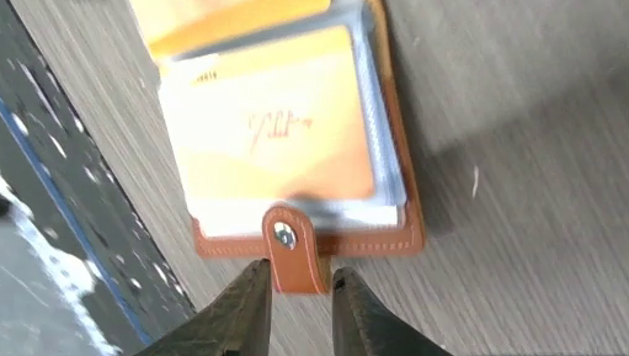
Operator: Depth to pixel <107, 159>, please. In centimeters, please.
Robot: Close to 28 centimeters.
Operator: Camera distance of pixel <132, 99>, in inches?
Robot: 10 inches, roughly.
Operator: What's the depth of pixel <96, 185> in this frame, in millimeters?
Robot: Approximately 289 millimeters.
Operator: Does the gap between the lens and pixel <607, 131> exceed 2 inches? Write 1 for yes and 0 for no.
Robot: 1
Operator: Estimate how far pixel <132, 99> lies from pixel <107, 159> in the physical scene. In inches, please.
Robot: 2 inches
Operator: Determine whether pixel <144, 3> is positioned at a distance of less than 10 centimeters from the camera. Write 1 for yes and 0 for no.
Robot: 0
